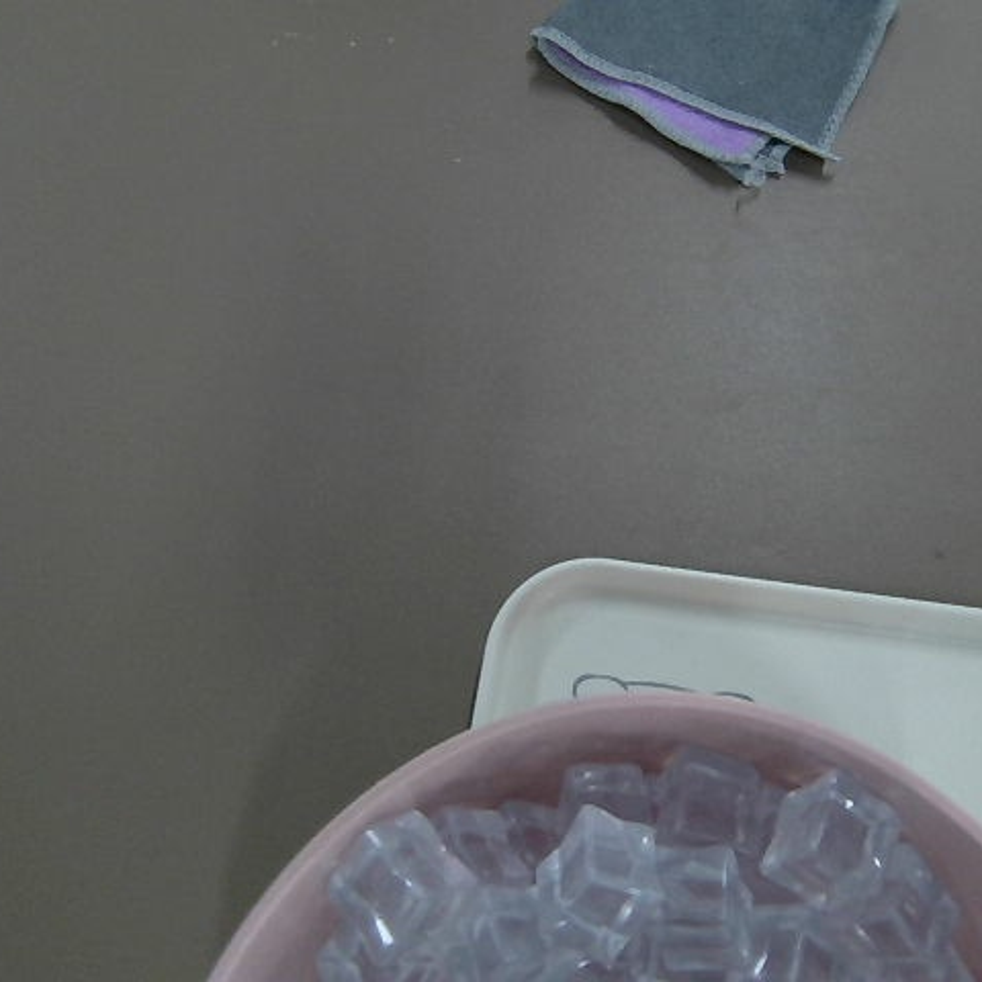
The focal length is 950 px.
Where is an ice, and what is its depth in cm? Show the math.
Location: (833, 833)
Edges: (803, 896), (858, 785)
Size in the image = √((858 − 803)² + (896 − 785)²) = 124 px
True size ≈ 3.0 cm
Depth = focal length × true size ÷ size in the image = 950 × 3.0 ÷ 124 = 23.0 cm
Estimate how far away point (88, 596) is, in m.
0.321
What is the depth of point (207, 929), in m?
0.285
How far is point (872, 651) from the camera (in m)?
0.316
